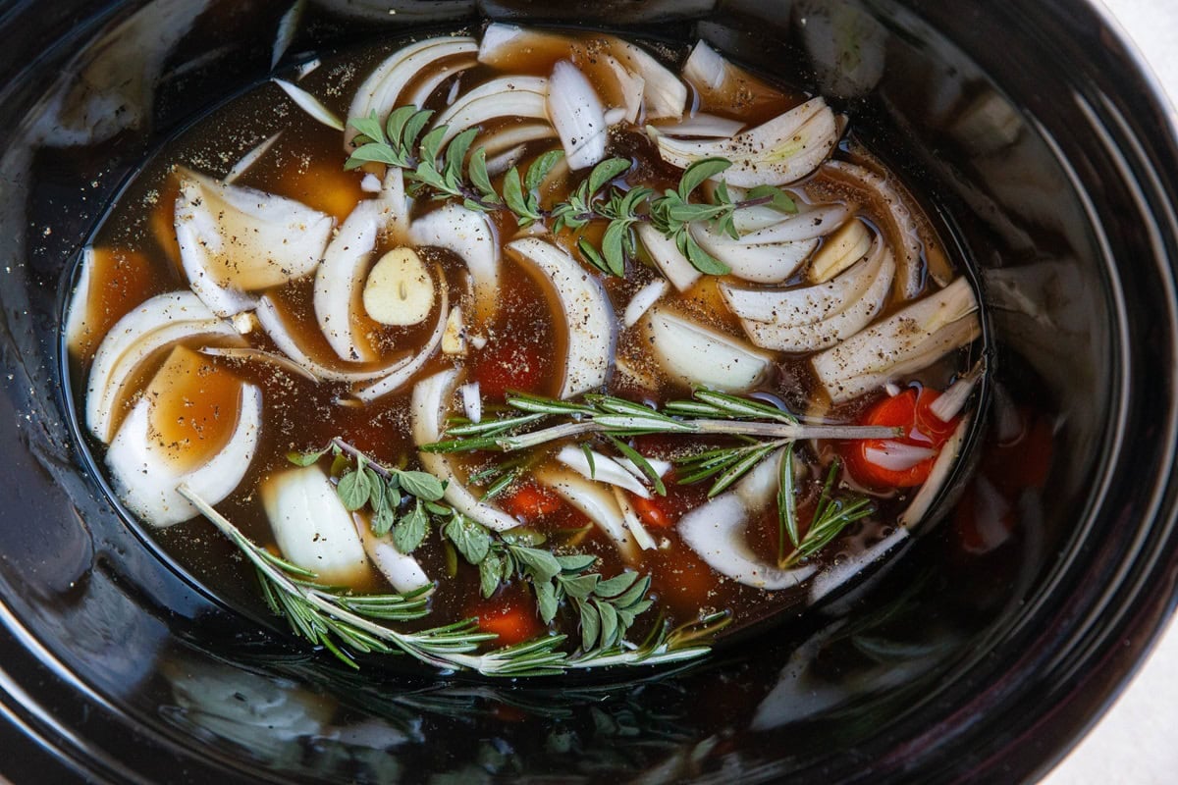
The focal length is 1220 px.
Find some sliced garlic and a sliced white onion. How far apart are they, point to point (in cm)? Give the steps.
Sliced garlic: pixel (400, 289), depth ~ 32.9 cm
Sliced white onion: pixel (764, 147), depth ~ 33.4 cm
Offset across the image ~ 10.7 cm
Depth offset = 33.4 - 32.9 = 0.5 cm
Distance = sqrt(offset across the image**2 + depth offset**2) = sqrt(10.7**2 + 0.5**2) = 10.7 cm
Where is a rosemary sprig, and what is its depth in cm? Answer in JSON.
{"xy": [464, 635], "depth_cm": 31.9}
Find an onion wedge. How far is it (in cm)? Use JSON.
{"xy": [354, 264], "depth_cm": 33.0}
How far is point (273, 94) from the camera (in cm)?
33.7
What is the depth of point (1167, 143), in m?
0.272
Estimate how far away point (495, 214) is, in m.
0.331
